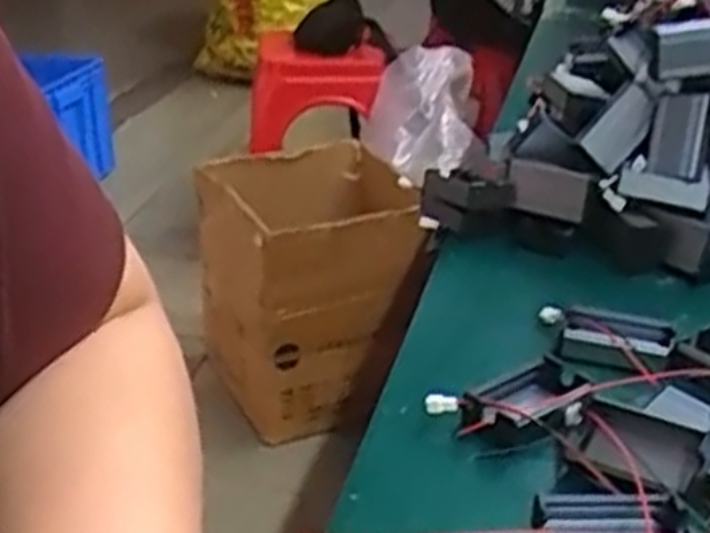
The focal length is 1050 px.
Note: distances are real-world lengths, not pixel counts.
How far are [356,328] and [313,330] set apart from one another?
0.074 m

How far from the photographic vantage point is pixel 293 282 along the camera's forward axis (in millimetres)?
1580

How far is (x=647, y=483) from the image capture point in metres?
0.388

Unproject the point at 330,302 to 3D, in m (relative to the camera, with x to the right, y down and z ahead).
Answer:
(-0.036, 0.054, 1.554)

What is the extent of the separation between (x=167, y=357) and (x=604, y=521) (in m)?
0.167

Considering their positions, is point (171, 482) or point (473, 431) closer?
point (171, 482)

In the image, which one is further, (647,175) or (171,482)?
(647,175)

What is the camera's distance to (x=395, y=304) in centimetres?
150.7

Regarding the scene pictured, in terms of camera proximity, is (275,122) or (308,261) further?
(275,122)

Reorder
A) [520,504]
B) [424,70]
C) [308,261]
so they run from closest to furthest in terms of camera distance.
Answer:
1. [520,504]
2. [308,261]
3. [424,70]

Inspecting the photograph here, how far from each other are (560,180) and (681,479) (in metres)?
0.243

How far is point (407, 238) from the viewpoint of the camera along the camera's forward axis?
1.521 meters

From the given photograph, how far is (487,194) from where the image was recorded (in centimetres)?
61.7

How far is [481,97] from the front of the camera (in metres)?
1.988

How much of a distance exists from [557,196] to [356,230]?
0.954 metres

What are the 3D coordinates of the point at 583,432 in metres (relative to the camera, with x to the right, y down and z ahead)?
(0.094, 0.068, 0.431)

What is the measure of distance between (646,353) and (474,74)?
4.924ft

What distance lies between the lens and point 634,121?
2.035 feet

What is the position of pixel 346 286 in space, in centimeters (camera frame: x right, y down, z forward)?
(-1.2, 3.0, 154.4)

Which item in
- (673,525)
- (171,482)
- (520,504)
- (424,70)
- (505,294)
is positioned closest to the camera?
(171,482)

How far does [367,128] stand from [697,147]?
4.576 ft

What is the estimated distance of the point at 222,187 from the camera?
1.599 meters

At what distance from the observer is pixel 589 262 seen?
1.943ft
